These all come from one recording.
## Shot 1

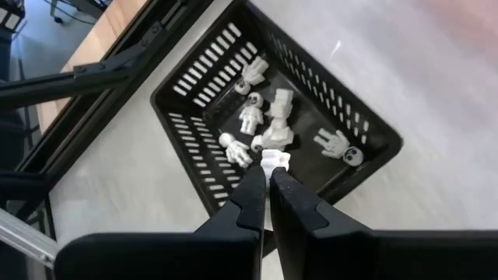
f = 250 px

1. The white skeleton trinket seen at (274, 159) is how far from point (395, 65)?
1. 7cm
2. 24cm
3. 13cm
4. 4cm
3
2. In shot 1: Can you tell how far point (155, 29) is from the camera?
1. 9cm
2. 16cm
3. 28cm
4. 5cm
3
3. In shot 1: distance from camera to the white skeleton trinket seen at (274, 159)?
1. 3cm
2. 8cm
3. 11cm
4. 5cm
3
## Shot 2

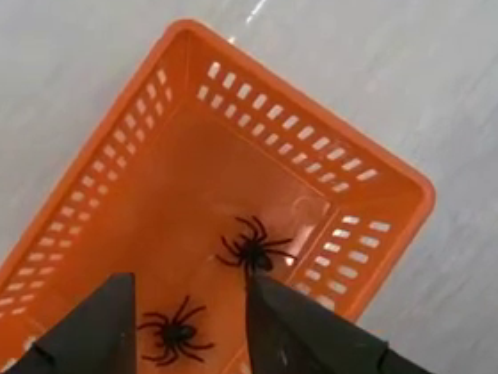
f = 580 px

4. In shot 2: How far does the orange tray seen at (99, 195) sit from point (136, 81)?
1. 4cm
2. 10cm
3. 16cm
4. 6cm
4
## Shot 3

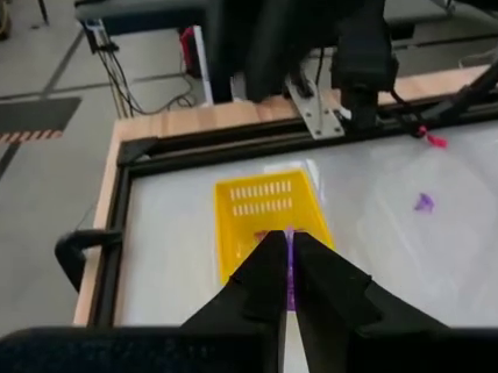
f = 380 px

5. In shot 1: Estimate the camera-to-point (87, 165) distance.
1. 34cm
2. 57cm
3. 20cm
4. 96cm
1
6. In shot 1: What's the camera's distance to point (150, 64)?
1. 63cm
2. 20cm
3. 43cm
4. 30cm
4
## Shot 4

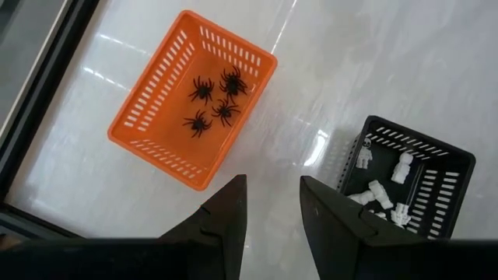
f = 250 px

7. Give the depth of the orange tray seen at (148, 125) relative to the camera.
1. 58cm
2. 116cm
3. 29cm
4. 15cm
3
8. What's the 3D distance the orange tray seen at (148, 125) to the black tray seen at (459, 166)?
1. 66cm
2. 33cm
2
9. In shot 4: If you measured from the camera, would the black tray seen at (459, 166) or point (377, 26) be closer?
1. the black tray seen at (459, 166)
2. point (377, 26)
1
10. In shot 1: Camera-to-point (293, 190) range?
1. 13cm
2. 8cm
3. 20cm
2
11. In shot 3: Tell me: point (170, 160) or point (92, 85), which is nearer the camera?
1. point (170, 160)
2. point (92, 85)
1
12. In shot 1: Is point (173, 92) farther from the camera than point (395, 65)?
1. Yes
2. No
1
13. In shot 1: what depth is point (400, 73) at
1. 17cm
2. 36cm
1
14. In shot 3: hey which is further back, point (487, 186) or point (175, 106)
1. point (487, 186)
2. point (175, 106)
2
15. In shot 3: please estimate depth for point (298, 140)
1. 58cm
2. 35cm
1
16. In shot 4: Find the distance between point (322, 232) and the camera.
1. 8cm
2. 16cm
1
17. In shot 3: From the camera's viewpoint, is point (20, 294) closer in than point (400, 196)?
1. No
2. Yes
1
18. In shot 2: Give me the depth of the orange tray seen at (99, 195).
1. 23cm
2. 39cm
1
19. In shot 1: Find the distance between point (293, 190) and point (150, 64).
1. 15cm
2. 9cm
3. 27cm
3
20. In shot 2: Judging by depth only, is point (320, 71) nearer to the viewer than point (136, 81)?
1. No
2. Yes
1
